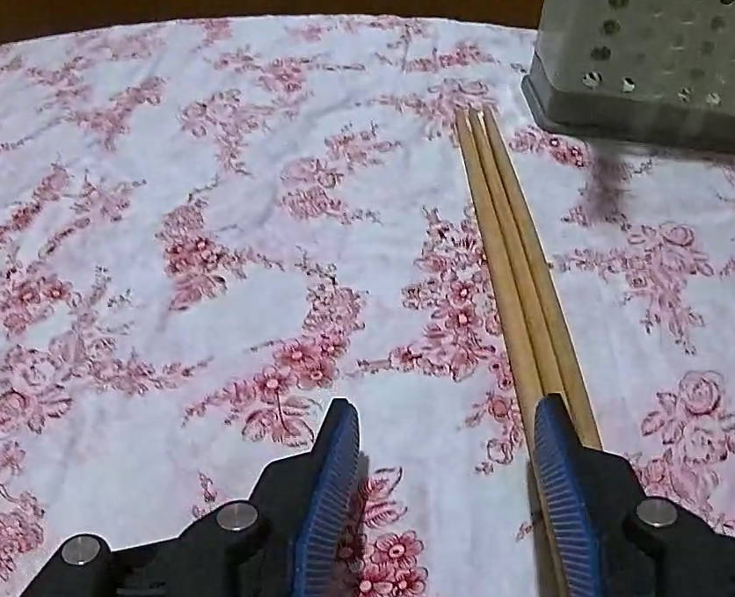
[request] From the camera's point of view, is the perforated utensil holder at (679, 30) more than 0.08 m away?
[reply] yep
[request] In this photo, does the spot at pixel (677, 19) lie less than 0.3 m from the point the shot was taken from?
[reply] yep
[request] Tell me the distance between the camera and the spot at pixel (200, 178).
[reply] 0.221 m
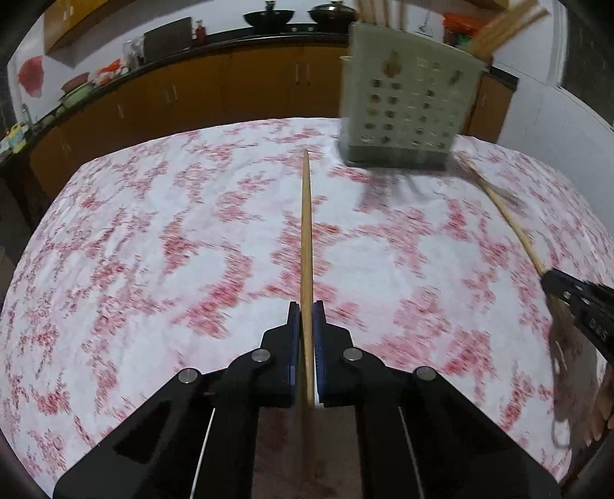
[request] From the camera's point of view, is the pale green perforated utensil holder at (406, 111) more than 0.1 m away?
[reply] yep
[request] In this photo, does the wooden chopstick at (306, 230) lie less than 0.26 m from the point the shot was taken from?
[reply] yep
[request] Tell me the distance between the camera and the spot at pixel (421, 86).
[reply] 0.158 m
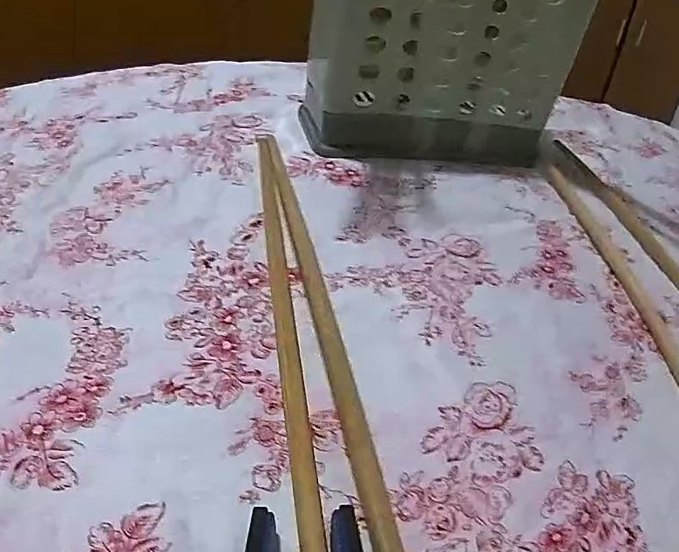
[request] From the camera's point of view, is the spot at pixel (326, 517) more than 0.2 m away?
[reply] nope
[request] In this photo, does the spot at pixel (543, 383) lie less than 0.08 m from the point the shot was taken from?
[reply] nope
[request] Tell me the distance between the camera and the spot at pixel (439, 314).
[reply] 0.189 m
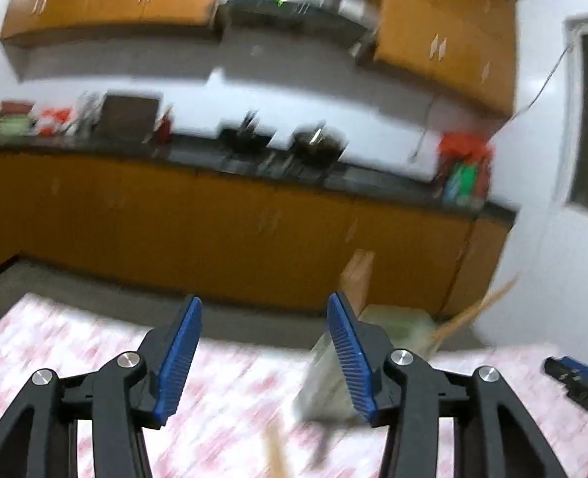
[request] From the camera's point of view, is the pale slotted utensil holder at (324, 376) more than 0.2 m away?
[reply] yep
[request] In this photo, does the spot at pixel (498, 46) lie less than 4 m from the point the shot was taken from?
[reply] yep
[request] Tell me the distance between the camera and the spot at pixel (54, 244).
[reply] 1.361 m
